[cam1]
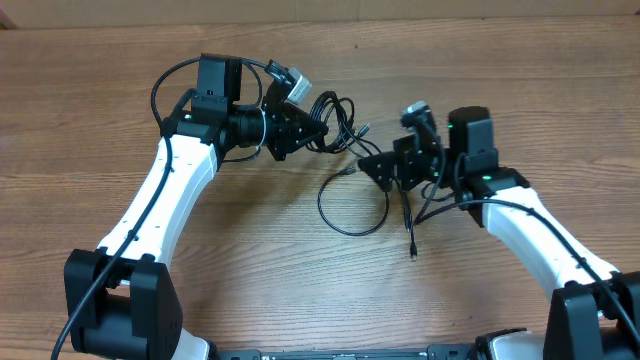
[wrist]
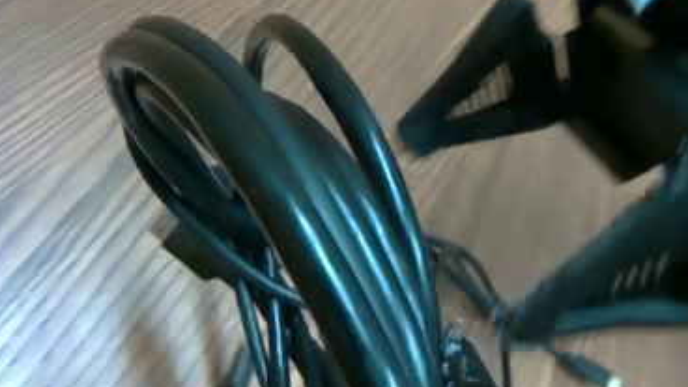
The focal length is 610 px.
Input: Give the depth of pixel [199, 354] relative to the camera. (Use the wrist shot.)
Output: Roughly 29.8 centimetres from the viewpoint.
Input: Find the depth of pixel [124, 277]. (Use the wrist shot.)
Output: Pixel [124, 277] sits about 30.1 centimetres away.
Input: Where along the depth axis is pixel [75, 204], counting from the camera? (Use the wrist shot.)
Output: 30.8 centimetres.
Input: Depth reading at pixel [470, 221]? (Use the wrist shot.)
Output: Around 39.3 centimetres.
